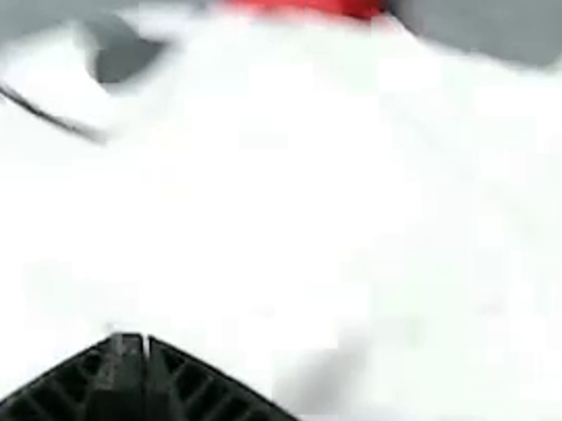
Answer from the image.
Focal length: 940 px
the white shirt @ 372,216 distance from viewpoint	26.8 centimeters
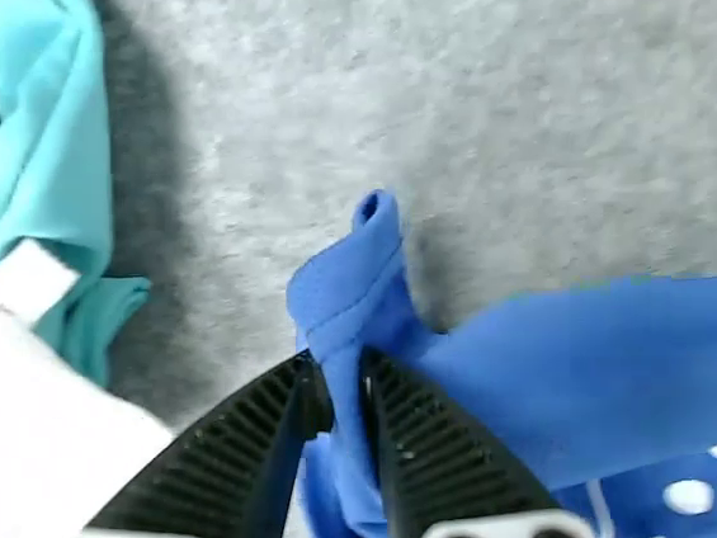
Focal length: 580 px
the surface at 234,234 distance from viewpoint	17.0 centimeters
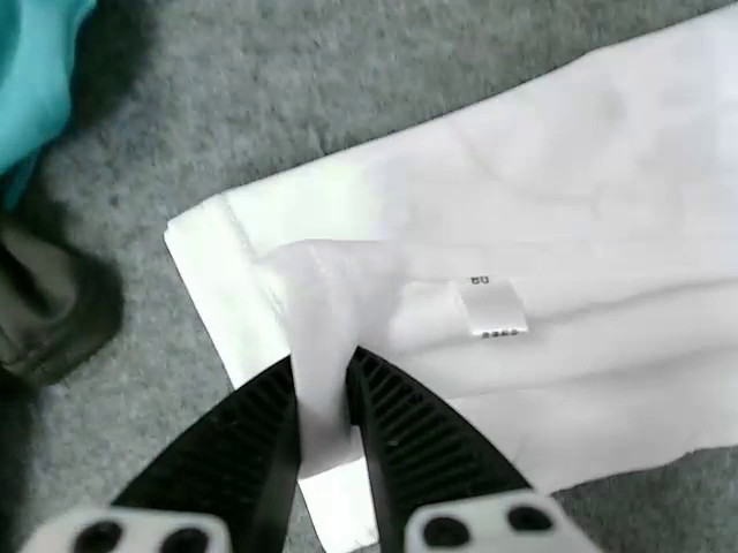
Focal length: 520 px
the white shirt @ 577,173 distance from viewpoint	16.6 centimeters
